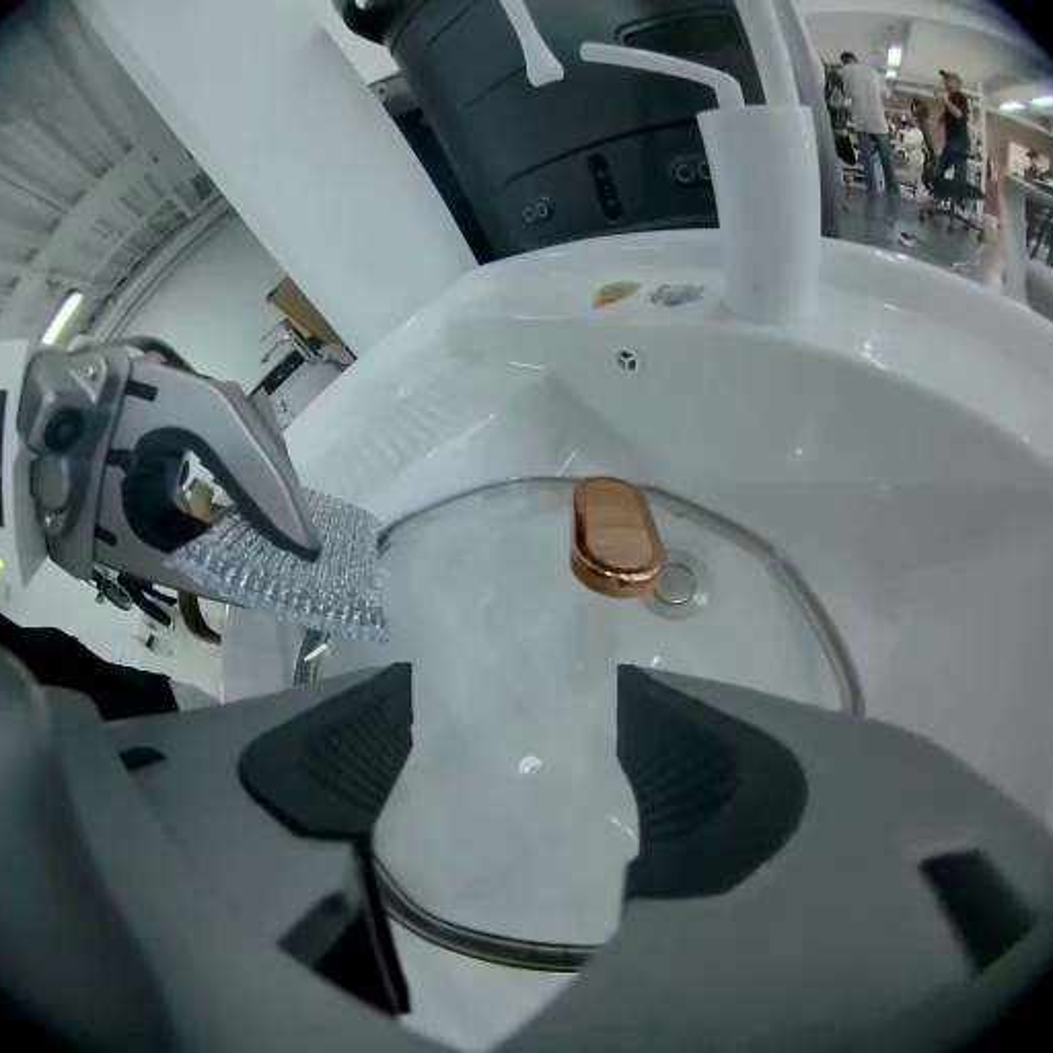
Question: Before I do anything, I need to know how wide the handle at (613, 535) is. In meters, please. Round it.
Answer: roughly 0.04 meters

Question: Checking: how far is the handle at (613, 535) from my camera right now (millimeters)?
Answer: About 121 millimeters from the camera.

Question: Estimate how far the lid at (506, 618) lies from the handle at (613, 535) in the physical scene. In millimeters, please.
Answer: About 170 millimeters.

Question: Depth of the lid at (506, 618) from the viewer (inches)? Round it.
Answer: Depth: 10 inches.

